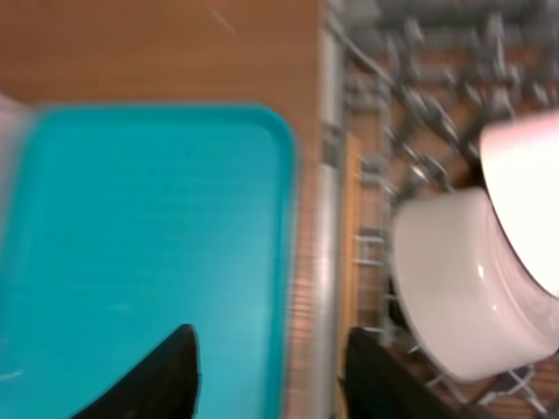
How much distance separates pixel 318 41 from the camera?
0.384 metres

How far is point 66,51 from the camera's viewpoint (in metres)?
0.434

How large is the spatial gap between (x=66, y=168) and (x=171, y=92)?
139mm

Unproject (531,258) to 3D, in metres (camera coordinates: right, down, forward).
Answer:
(0.140, 0.027, 0.212)

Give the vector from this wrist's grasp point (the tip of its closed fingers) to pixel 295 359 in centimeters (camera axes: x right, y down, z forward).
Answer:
(1.6, 9.2, 22.6)

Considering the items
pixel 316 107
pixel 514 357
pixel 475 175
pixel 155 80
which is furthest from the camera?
pixel 155 80

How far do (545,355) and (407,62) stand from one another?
258mm

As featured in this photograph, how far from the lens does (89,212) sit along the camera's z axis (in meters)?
0.382

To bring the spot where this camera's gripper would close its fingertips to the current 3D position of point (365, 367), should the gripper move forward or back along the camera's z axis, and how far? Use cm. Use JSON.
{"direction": "back", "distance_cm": 2.0}

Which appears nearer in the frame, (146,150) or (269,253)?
(269,253)

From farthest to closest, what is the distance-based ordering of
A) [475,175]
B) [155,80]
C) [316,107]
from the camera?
[155,80]
[316,107]
[475,175]

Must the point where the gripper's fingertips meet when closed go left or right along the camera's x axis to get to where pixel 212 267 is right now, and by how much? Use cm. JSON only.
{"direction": "left", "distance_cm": 5.9}

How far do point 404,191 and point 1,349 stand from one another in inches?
16.28

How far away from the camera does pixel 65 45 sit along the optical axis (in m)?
0.436

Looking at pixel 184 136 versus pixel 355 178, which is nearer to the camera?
pixel 355 178

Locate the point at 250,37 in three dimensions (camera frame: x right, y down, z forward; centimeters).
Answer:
(-3.0, -18.2, 39.8)

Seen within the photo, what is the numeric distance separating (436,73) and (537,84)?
0.083m

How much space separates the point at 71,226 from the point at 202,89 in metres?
0.197

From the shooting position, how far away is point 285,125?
1.167 ft

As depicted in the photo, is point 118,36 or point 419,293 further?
point 118,36

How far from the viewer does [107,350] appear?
0.347m

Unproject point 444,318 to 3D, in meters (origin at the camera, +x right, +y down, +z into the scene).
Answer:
(0.088, 0.058, 0.204)

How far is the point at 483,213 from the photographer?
211 millimetres

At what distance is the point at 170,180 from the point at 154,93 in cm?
10.4

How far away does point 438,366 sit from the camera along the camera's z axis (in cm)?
20.9

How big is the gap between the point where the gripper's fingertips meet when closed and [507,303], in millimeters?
160

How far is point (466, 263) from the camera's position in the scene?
0.202 metres
